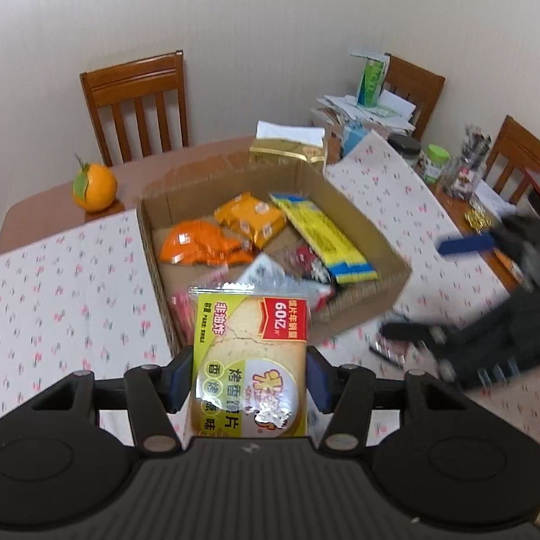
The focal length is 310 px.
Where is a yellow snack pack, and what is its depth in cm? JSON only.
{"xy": [248, 216], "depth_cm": 39.6}
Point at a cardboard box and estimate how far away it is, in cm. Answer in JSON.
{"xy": [192, 199], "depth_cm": 41.1}
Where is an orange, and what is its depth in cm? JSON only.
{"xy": [93, 186], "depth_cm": 43.0}
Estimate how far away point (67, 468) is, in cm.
4.5
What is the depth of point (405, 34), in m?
0.97
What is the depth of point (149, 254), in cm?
31.2
